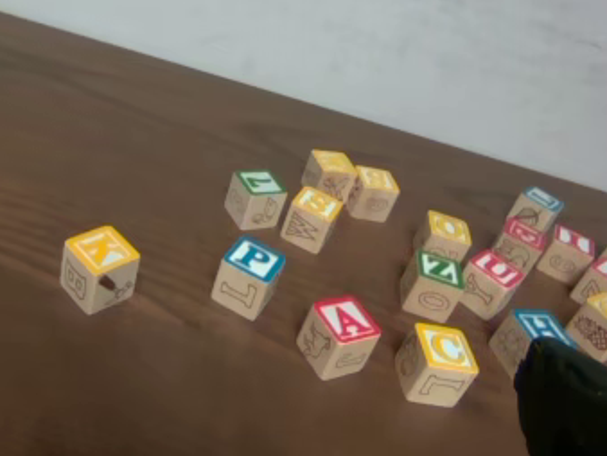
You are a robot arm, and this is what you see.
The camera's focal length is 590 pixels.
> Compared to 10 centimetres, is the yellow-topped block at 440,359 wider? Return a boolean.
false
